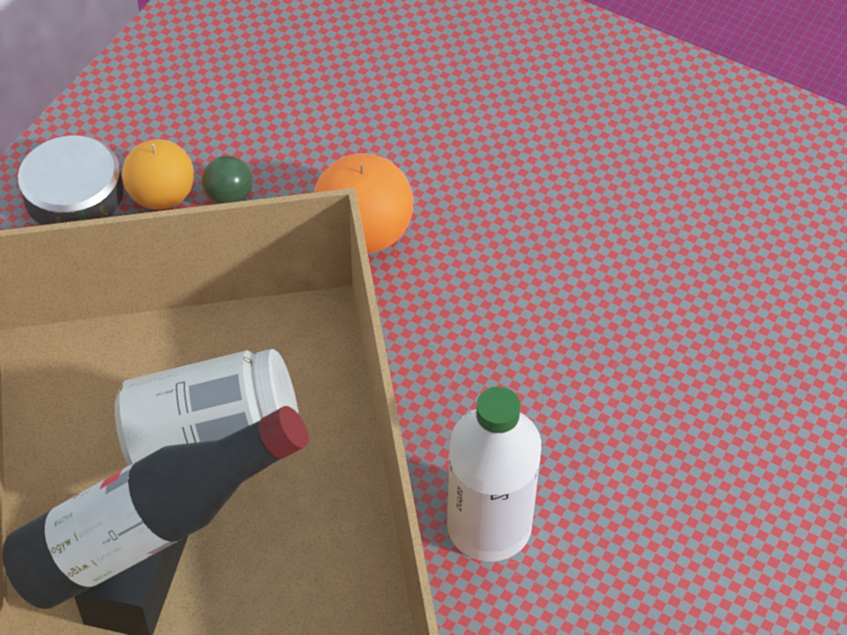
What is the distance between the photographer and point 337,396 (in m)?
1.390

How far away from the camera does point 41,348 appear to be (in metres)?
1.414

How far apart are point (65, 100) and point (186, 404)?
458 mm

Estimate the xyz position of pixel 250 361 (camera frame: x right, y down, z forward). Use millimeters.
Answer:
(-123, 31, 1247)

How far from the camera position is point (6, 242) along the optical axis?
1340 mm

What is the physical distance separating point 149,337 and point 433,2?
45.4 centimetres

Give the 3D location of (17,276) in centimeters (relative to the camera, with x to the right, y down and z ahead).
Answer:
(-31.7, -3.2, 137.4)

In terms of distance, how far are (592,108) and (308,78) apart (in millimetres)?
258

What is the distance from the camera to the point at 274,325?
4.691ft

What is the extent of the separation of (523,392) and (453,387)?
0.056 metres

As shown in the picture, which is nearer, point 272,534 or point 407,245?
point 272,534

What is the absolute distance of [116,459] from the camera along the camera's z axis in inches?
53.31

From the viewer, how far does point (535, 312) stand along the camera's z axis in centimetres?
144.4

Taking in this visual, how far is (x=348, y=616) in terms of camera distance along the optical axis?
4.190 feet

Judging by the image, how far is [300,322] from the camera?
4.698 feet

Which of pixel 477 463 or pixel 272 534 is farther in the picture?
pixel 272 534

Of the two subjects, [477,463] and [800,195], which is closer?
[477,463]
